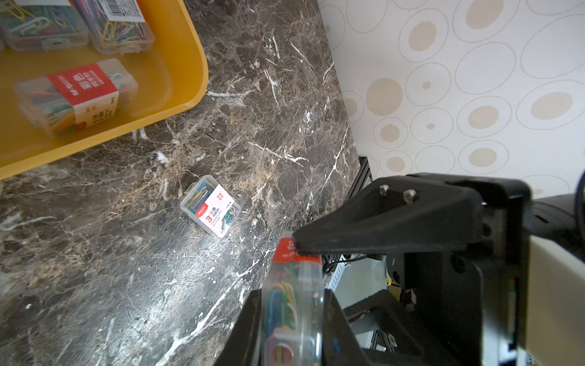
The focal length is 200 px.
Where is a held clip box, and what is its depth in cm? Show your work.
Pixel: (293, 295)
Opposite edges: (261, 299), (323, 302)
Apparent size = √((323 − 261)² + (302 − 299)²) = 62 px
Real size ≈ 2.3 cm
Depth = focal length × real size ÷ apparent size = 200 × 2.3 ÷ 62 = 7.4 cm
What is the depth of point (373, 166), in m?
0.777
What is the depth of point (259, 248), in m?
0.351
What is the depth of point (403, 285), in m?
0.138
